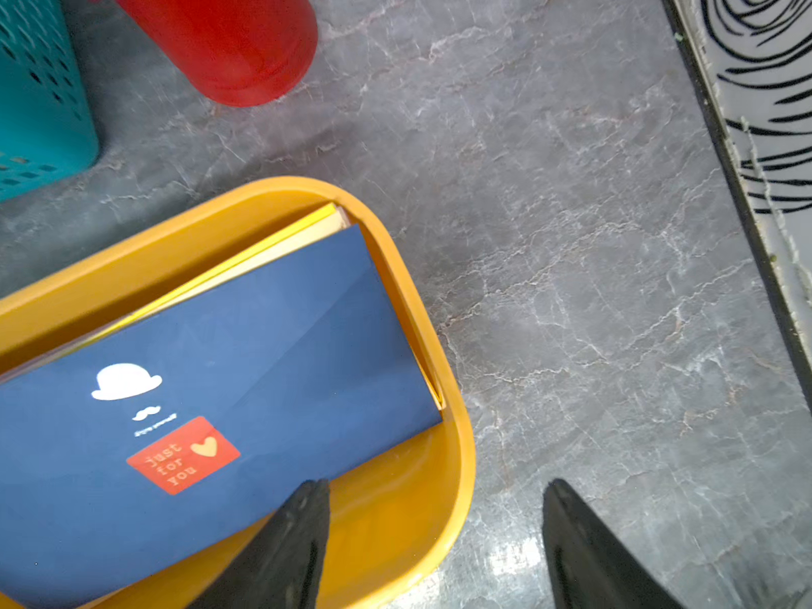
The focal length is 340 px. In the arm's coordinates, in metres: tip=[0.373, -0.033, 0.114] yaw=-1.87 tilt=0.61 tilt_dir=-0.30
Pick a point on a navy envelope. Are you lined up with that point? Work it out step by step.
Navy envelope: pixel (252, 348)
Going straight down, the gripper lands at: (436, 428)
Error right in the image: about -0.078 m
Error up in the image: about 0.039 m
Image right, in the arm's axes = (cos(yaw), sin(yaw)) = (cos(-1.87), sin(-1.87)) = (-0.295, -0.956)
Image up, in the arm's axes = (-sin(yaw), cos(yaw)) = (0.956, -0.295)
Move = error right * image right + error up * image up = -0.078 * (-0.295, -0.956) + 0.039 * (0.956, -0.295) = (0.060, 0.063) m
Goal = tip + move = (0.373, -0.033) + (0.060, 0.063) = (0.433, 0.030) m
Length of the move = sqrt(0.060^2 + 0.063^2) = 0.087 m
Lined up (within 0.02 m)? 0.087 >= 0.02, so no
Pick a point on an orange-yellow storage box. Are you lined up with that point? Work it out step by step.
Orange-yellow storage box: pixel (458, 411)
Going straight down, the gripper lands at: (436, 428)
Error right in the image: about 0.008 m
Error up in the image: about 0.016 m
Image right, in the arm's axes = (cos(yaw), sin(yaw)) = (cos(-1.87), sin(-1.87)) = (-0.295, -0.956)
Image up, in the arm's axes = (-sin(yaw), cos(yaw)) = (0.956, -0.295)
Move = error right * image right + error up * image up = 0.008 * (-0.295, -0.956) + 0.016 * (0.956, -0.295) = (0.013, -0.012) m
Goal = tip + move = (0.373, -0.033) + (0.013, -0.012) = (0.386, -0.045) m
Length of the move = sqrt(0.013^2 + (-0.012)^2) = 0.018 m
Lined up (within 0.02 m)? 0.018 < 0.02, so yes
